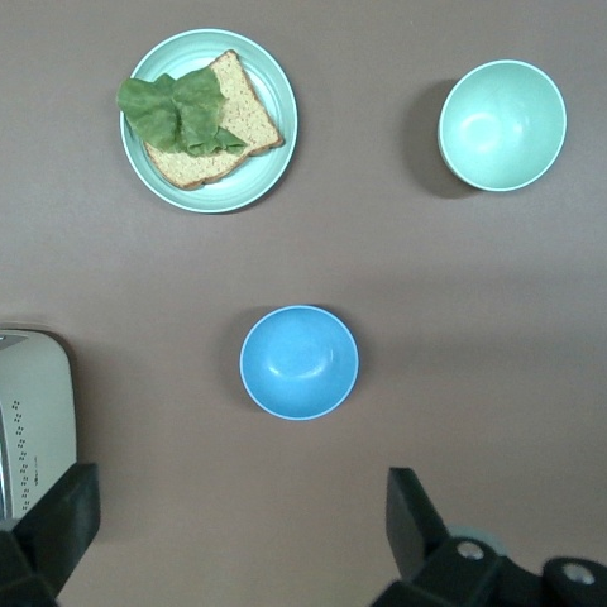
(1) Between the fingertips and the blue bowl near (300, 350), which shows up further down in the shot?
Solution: the fingertips
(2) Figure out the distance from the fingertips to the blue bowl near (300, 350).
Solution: roughly 440 mm
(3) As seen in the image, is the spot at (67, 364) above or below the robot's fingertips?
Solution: above
